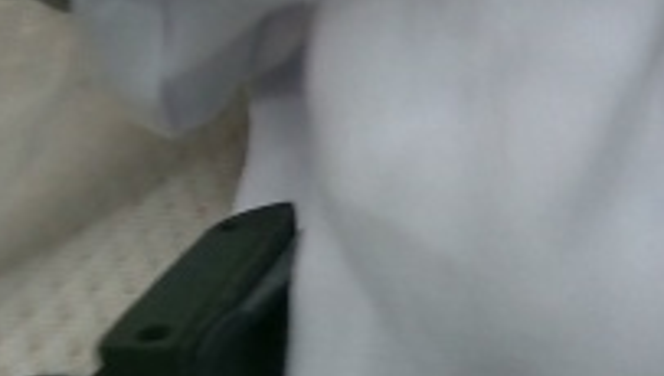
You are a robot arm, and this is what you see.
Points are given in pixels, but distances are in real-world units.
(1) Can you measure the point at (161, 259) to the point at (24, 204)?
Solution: 32 mm
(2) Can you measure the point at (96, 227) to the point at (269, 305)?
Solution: 100 mm
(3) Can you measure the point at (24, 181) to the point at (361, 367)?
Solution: 122 mm
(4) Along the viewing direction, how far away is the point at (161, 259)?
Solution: 163 mm
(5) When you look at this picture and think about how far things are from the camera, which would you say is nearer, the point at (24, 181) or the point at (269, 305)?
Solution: the point at (269, 305)
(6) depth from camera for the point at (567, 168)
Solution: 69 mm
